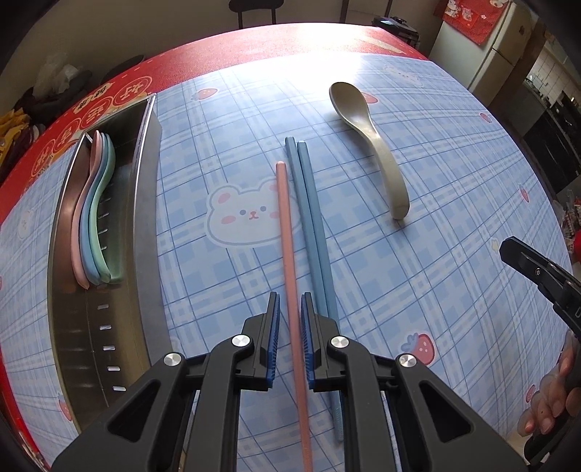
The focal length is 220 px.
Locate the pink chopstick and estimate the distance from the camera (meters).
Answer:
(287, 232), 0.143 meters

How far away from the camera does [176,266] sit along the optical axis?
135mm

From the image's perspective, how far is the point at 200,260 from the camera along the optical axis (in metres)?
0.14

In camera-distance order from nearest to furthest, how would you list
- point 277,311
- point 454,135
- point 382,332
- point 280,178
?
point 277,311
point 382,332
point 280,178
point 454,135

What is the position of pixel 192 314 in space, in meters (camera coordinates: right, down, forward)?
(-0.060, 0.046, 0.125)

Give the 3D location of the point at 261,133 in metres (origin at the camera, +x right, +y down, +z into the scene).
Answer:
(-0.023, -0.094, 0.176)

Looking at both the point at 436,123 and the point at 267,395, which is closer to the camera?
the point at 267,395

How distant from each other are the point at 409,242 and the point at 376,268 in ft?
0.12

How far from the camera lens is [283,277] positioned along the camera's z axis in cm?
13.5

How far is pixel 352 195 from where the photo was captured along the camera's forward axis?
0.516 feet

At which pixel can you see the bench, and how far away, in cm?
(418,254), 14.3 cm

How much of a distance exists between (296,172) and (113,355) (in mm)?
195

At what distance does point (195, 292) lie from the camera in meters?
0.13

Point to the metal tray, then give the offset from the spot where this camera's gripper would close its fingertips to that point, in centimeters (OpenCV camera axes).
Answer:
(145, 203), offset (-9.6, -6.0, -0.3)

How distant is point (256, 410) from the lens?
0.348 feet

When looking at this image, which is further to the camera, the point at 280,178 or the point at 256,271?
the point at 280,178

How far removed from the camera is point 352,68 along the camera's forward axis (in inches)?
9.12

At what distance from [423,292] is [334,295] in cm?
6.6

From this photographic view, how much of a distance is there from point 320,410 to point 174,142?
0.787ft

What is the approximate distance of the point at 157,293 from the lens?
121 millimetres
